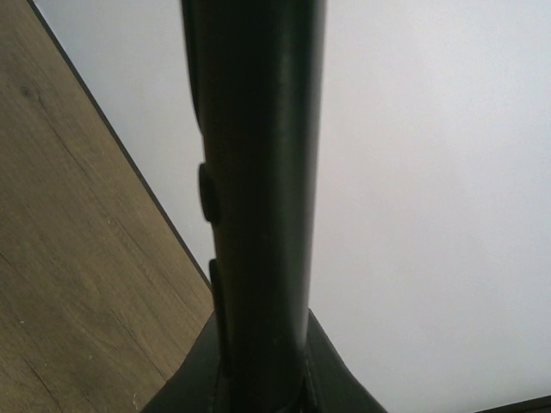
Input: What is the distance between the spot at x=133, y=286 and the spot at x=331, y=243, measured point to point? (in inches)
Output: 11.4
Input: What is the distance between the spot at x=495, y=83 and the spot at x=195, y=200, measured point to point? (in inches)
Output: 17.3
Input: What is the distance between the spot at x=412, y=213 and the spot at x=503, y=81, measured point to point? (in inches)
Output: 8.0
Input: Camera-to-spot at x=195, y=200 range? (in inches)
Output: 20.3
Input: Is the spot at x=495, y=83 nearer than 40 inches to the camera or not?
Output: Yep
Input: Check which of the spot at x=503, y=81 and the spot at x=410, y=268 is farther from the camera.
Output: spot at x=410, y=268
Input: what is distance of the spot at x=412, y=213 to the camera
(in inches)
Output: 19.4
